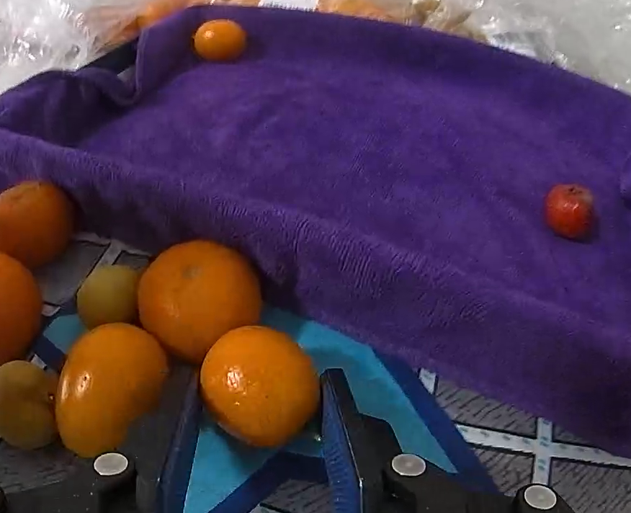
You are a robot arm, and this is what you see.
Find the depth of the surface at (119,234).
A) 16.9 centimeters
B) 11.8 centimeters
A
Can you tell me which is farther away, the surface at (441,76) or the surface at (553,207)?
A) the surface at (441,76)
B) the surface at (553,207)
A
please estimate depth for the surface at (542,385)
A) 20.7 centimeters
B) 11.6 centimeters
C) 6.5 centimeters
B
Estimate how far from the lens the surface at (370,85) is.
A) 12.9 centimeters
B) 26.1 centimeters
B
